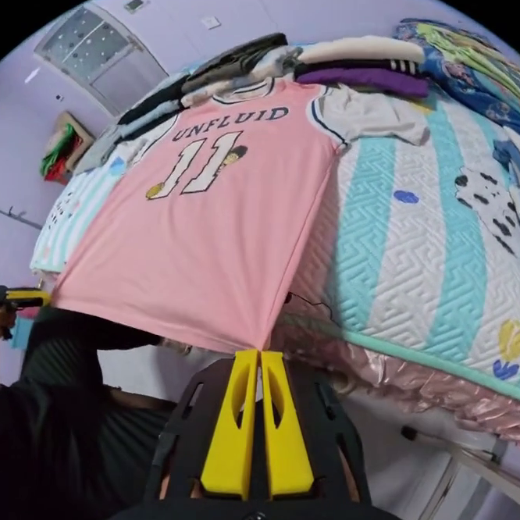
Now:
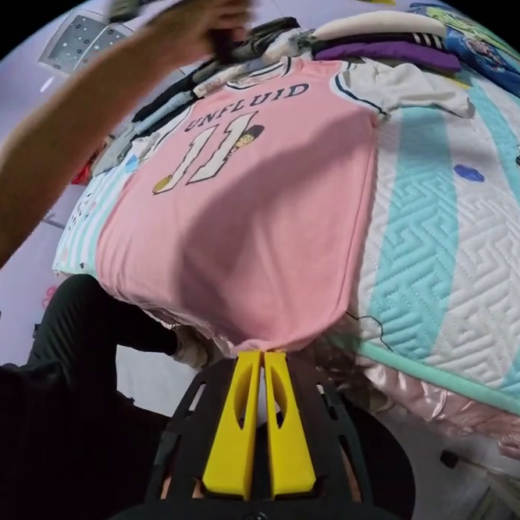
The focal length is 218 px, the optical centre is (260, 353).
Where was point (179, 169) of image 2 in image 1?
[170, 178]
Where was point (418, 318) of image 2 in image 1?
[355, 302]
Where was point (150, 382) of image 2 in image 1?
[126, 379]
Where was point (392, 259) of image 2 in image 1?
[337, 263]
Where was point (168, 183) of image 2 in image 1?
[160, 191]
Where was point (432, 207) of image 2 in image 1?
[370, 226]
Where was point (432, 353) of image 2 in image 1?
[367, 326]
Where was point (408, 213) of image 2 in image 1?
[351, 231]
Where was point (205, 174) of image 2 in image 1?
[197, 187]
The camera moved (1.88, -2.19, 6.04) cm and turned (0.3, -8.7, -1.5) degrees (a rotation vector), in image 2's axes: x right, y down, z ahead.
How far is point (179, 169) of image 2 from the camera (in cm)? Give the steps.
Match in image 1: (170, 178)
Lens distortion: too large to triangulate
Estimated depth ≈ 25.1 cm
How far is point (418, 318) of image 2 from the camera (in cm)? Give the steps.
Match in image 1: (355, 302)
Lens distortion: too large to triangulate
Estimated depth ≈ 11.7 cm
